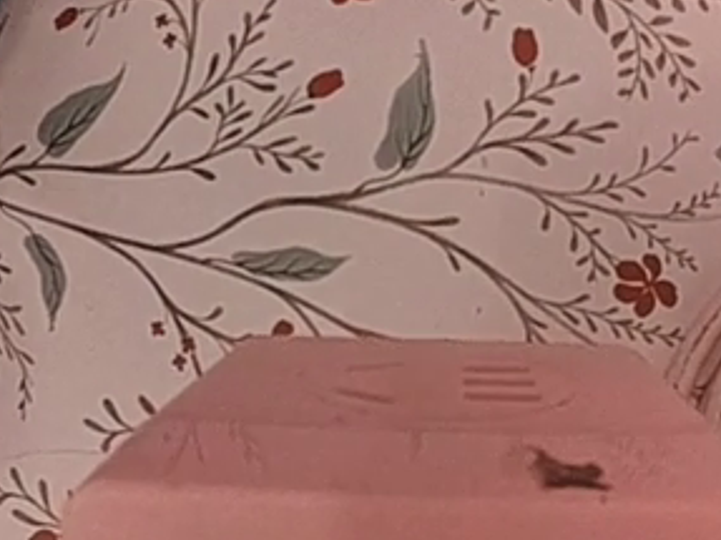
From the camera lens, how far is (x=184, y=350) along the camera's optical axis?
0.21 metres

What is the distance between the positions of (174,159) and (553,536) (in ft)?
0.58

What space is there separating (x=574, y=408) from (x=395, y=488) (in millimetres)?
28

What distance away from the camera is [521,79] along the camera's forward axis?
0.20 meters

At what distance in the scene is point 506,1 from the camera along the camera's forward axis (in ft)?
0.65

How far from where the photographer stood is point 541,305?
193 mm

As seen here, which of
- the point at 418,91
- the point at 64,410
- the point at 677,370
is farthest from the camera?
the point at 64,410

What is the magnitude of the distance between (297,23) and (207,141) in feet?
0.12

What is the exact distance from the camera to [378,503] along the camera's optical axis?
2.38 inches

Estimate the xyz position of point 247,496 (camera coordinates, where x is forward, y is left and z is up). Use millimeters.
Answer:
(61, 8, -17)

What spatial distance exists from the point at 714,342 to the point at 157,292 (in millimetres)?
137

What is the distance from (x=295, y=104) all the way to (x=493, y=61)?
1.96 inches

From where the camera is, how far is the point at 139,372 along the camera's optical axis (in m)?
0.22

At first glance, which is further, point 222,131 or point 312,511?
point 222,131

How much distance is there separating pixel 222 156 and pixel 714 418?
0.437 ft

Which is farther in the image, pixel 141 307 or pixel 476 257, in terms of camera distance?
pixel 141 307

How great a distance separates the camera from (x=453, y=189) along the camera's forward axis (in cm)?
19.9

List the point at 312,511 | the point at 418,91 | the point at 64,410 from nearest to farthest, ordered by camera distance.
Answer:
the point at 312,511 → the point at 418,91 → the point at 64,410

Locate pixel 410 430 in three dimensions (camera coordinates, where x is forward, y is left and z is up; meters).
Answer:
(0.075, -0.004, -0.014)

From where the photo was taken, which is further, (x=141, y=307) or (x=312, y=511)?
(x=141, y=307)

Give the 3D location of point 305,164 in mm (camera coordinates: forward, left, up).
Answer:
(209, 14, 26)

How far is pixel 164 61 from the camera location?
221mm

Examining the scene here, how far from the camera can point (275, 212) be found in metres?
0.21
